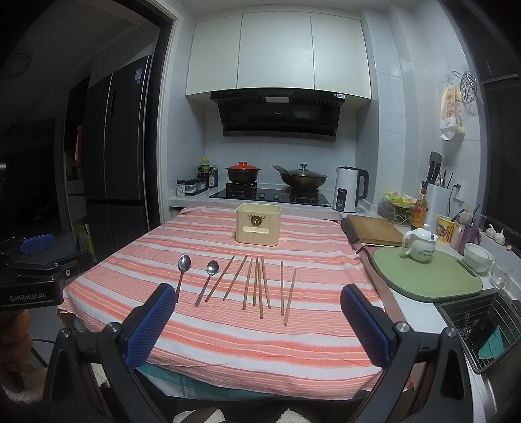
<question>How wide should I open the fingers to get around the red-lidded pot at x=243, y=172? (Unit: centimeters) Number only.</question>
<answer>20.5</answer>
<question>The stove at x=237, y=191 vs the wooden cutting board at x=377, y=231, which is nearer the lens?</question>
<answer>wooden cutting board</answer>
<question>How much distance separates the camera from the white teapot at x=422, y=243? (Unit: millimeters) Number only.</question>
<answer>426</answer>
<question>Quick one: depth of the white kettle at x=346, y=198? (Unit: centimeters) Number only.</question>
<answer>98.1</answer>
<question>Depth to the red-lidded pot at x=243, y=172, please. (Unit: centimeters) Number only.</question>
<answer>129.4</answer>
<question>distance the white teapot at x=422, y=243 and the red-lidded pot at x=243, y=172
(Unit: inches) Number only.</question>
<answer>43.7</answer>
